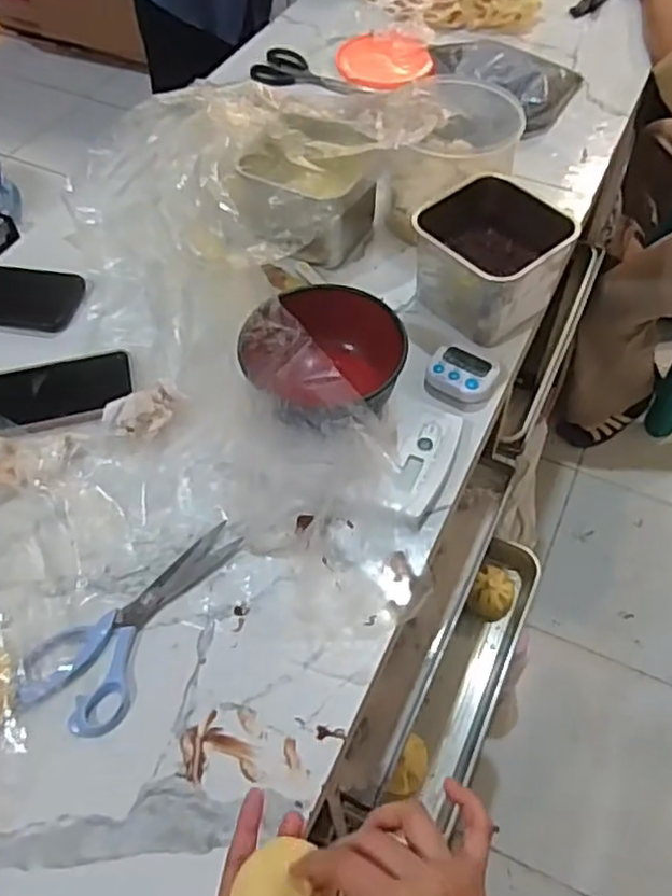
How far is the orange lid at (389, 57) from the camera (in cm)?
109.3
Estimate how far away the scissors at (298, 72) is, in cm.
106.3
